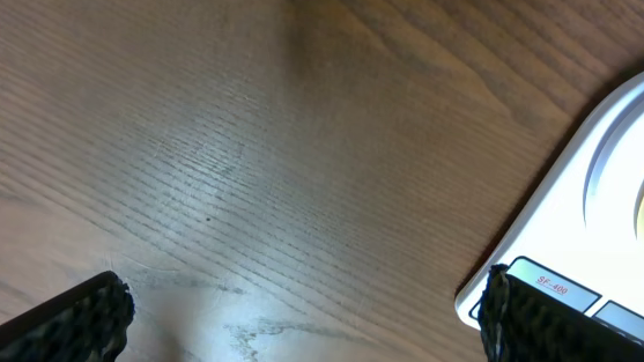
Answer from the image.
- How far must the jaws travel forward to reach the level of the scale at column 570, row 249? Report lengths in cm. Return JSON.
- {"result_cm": 11}
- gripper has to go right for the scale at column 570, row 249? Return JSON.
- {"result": true}
